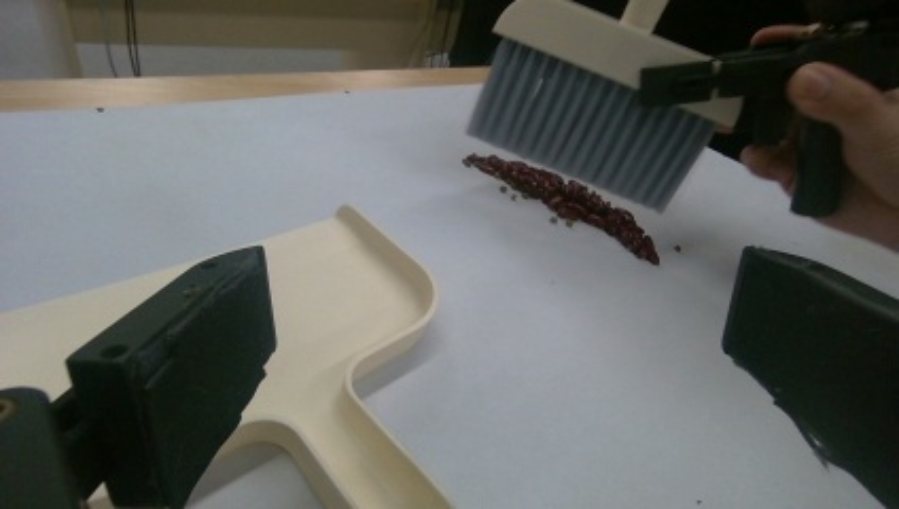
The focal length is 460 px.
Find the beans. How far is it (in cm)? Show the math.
Pixel: (562, 200)
Endpoints: (487, 155), (654, 248)
Size in pixels = √((654 - 487)² + (248 - 155)²) = 191 px
Actual size ≈ 15.2 cm
Distance = focal length · actual size / size in pixels = 460 · 15.2 / 191 = 36.6 cm
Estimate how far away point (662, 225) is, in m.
0.38
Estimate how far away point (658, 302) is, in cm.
29.4
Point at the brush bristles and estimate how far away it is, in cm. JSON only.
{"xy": [588, 128], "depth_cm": 30.1}
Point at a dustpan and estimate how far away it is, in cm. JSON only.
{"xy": [316, 308], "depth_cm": 21.9}
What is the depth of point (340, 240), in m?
0.26
